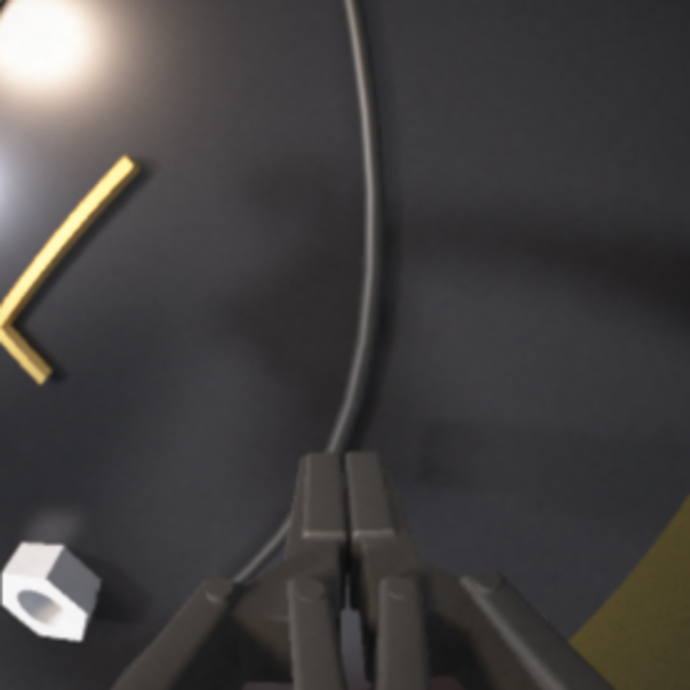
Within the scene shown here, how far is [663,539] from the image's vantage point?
3.819 ft

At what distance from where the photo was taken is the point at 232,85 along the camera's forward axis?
0.369 feet

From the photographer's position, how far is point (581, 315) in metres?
0.143

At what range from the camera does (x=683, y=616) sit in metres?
1.369

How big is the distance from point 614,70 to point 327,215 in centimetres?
10.8

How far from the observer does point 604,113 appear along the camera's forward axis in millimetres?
122

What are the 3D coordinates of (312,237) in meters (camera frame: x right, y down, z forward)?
(-0.009, -0.030, 0.128)

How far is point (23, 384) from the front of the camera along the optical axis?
0.133 m

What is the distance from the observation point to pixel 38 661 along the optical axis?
0.181 meters

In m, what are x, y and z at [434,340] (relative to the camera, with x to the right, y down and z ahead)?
(0.027, -0.002, 0.141)

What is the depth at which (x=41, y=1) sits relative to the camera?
0.311 feet

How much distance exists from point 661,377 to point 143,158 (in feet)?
0.636

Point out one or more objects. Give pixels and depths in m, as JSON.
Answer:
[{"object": "nut", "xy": [53, 579], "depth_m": 0.139}, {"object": "hex key", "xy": [51, 260], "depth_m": 0.116}]

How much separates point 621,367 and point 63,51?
211mm
